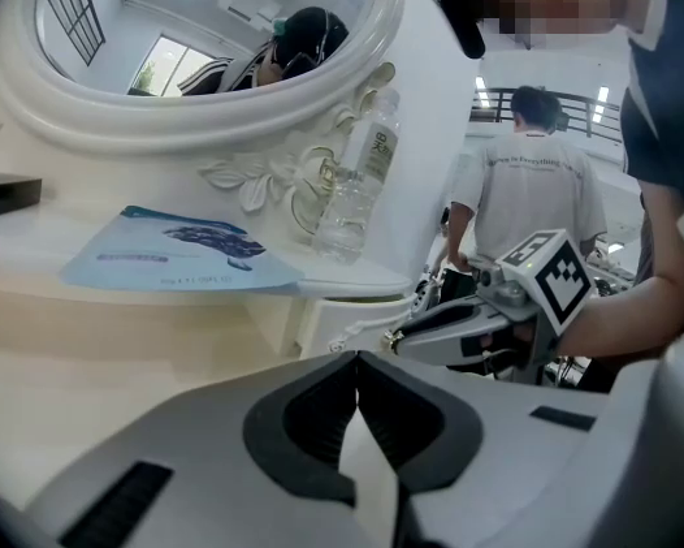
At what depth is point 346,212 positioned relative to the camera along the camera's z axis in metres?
0.216

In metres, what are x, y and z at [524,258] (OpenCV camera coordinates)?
(0.163, -0.011, 0.134)

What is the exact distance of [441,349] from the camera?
15.8 cm

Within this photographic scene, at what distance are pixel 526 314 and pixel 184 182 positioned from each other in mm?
331

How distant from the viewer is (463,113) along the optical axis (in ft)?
1.739

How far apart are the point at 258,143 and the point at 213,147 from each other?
0.048m

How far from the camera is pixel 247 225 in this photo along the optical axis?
8.50 inches

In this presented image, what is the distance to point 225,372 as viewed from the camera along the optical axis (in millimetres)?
145

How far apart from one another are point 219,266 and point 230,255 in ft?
0.069

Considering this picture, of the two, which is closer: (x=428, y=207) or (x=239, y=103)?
(x=239, y=103)

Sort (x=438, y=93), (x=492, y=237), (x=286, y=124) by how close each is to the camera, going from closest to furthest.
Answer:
(x=286, y=124) → (x=438, y=93) → (x=492, y=237)

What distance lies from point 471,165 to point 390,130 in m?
0.553

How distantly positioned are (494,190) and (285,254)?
26.49 inches

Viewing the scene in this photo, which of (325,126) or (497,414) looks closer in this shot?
(497,414)

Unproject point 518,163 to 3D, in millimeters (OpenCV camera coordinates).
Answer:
(560, -345, 426)

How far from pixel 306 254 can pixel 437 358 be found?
172mm

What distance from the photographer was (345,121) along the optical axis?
0.222 meters

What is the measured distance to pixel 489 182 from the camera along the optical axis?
0.507m

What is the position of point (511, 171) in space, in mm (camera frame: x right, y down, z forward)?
(539, -320, 444)

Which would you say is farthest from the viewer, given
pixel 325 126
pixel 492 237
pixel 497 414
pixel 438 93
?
pixel 492 237

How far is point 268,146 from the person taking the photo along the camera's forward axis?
0.190 meters

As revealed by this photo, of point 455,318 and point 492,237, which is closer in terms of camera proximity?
point 455,318

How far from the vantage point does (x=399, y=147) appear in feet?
1.247
